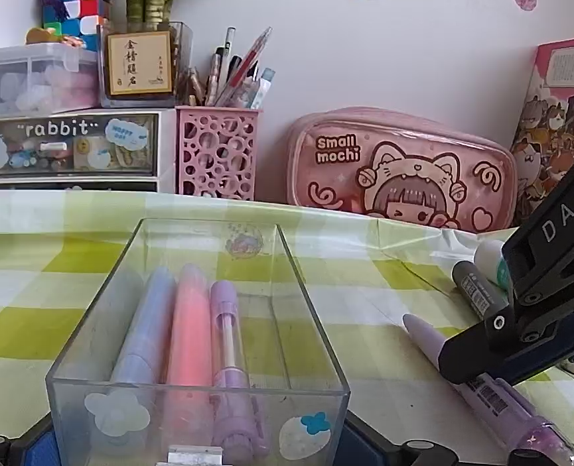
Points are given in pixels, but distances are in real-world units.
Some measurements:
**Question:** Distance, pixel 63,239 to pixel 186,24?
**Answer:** Roughly 26.1 centimeters.

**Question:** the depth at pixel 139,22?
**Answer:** Roughly 41.4 centimeters.

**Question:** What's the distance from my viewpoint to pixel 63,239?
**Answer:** Roughly 32.8 centimeters.

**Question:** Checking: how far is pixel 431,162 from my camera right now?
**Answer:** Roughly 43.1 centimeters.

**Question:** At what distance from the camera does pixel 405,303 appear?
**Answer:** Roughly 29.0 centimeters.

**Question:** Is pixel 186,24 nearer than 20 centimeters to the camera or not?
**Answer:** No.

